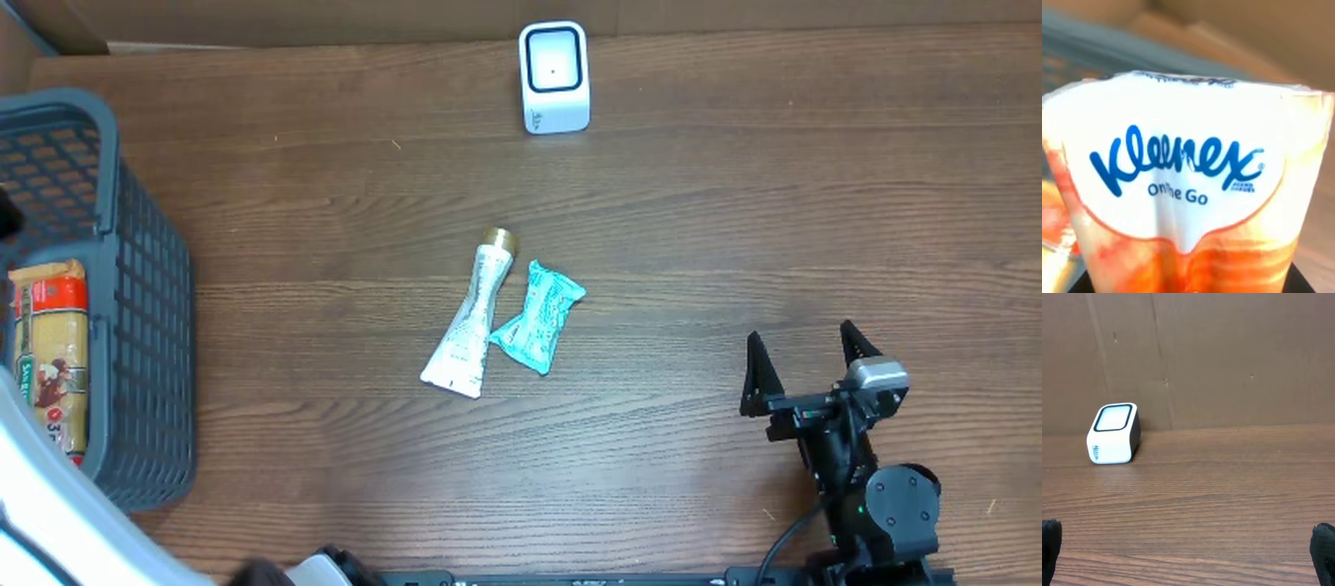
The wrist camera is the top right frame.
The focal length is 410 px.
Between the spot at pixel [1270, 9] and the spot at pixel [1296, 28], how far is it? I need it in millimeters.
Taking depth into account, the spot at pixel [1296, 28] and the spot at pixel [1270, 9] are 50 millimeters apart.
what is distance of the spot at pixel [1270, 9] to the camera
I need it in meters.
The spot at pixel [1270, 9] appears at a camera distance of 0.616 meters.
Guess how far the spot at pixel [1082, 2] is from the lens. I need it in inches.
From the viewpoint of this photo, the spot at pixel [1082, 2] is 23.8 inches away.
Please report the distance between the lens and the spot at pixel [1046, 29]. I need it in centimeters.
Along the camera's viewing axis, the spot at pixel [1046, 29] is 33.7 centimeters out.
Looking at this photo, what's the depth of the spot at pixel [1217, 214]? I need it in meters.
The spot at pixel [1217, 214] sits 0.064 meters from the camera.
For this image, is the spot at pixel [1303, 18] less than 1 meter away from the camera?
yes
